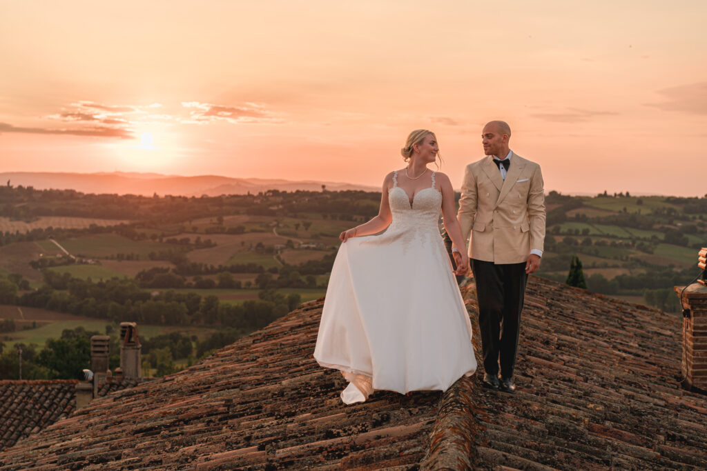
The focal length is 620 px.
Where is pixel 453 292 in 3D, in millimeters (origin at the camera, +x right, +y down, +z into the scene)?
(785, 442, 4883)

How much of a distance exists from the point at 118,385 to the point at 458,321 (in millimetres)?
25239

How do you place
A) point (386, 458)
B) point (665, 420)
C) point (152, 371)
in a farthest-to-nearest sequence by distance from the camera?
point (152, 371)
point (665, 420)
point (386, 458)

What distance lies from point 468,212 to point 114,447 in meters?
4.28

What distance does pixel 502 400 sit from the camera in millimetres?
4891

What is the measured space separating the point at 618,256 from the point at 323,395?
79.8 m

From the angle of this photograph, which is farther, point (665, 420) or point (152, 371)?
point (152, 371)

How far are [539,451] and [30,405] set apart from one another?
88.8 feet

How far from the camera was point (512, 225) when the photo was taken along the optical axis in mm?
5020

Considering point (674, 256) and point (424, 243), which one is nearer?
point (424, 243)

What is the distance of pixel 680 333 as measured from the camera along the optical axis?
1142 centimetres

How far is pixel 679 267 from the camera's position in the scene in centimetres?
7312

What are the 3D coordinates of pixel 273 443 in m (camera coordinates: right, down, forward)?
(-0.62, 1.61, 4.83)

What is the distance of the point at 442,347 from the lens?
4680mm

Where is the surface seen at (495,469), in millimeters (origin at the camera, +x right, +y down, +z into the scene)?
(813, 1342, 3582)

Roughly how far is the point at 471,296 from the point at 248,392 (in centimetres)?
344

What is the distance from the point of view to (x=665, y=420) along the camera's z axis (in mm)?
5758

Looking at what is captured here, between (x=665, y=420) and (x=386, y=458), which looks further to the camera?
(x=665, y=420)

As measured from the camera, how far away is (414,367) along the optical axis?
4617mm

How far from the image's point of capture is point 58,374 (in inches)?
2143

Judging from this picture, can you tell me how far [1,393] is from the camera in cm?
2755

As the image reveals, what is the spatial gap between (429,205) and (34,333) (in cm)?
8630

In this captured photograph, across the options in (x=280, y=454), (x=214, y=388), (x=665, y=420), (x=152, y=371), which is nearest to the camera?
(x=280, y=454)
